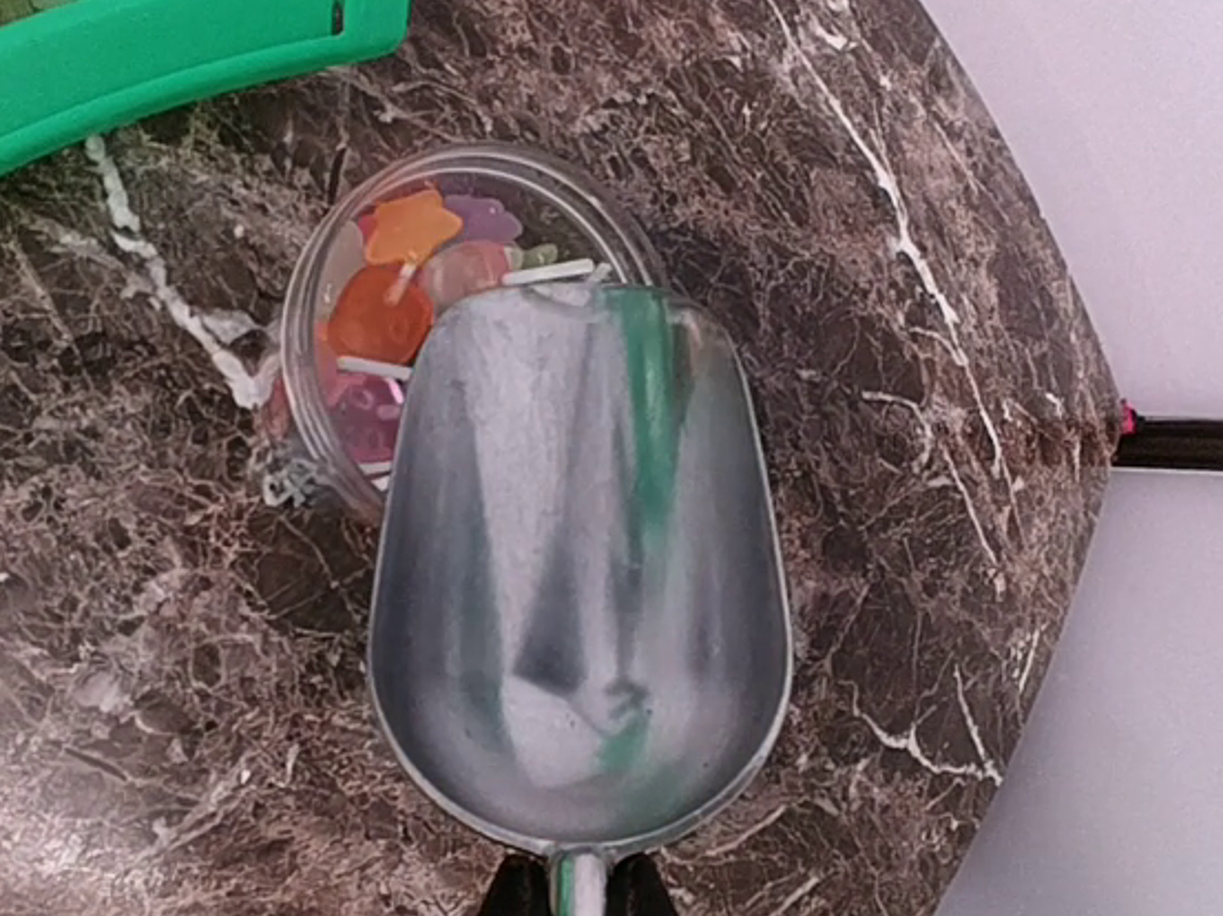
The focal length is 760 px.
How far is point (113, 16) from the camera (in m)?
0.10
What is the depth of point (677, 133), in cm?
23.7
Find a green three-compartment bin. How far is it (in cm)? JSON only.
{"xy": [9, 63], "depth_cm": 9.2}
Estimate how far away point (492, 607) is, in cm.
10.1
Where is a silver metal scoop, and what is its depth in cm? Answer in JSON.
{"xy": [580, 649], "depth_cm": 9.9}
